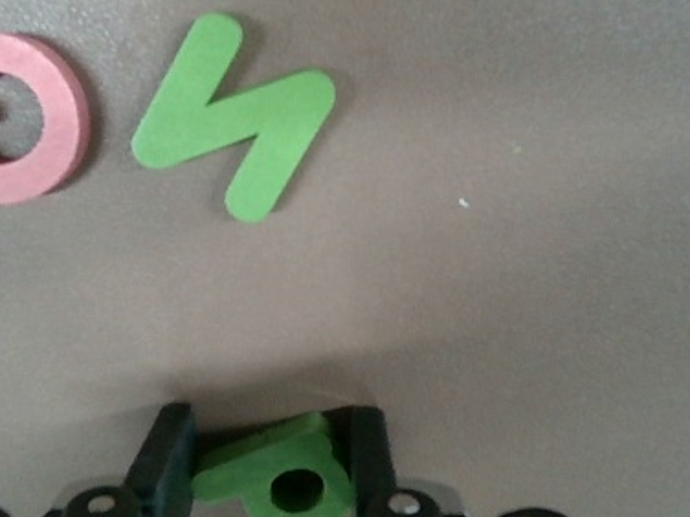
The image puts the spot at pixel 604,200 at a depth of 14.6 centimetres.
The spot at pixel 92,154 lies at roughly 14.0 centimetres from the camera.
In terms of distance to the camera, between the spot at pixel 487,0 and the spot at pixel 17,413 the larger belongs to the spot at pixel 17,413.
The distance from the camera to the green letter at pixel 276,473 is 15.4 centimetres.
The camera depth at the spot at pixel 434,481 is 16.5 centimetres.
